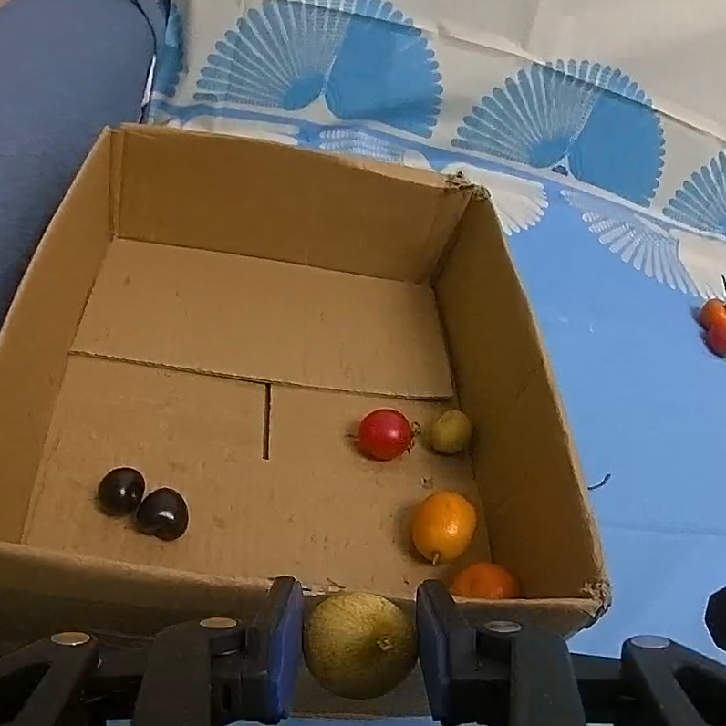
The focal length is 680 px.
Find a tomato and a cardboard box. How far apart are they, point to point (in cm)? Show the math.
Tomato: pixel (385, 433), depth: about 40.7 cm
Cardboard box: pixel (237, 369), depth: about 43.7 cm
Offset across the image: about 10.4 cm
Depth offset = 43.7 - 40.7 = 3.0 cm
Straight-line distance = sqrt(offset across the image^2 + depth offset^2) = sqrt(10.4^2 + 3.0^2) = 10.8 cm
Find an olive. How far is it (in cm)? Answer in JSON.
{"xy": [449, 430], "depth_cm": 42.2}
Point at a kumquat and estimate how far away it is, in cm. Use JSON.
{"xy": [444, 526], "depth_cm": 35.9}
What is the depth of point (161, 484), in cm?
36.7
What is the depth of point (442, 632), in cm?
11.2
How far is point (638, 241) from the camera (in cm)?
72.4
